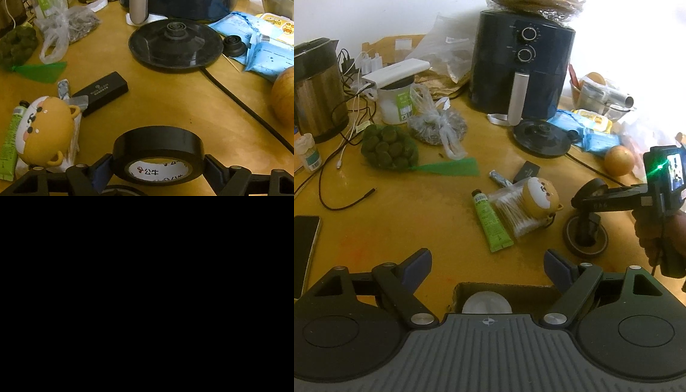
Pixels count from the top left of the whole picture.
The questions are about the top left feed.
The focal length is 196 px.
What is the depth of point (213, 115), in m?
0.220
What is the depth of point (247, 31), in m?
0.287
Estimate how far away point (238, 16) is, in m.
0.316
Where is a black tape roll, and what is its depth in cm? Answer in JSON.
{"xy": [158, 146], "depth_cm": 10.9}
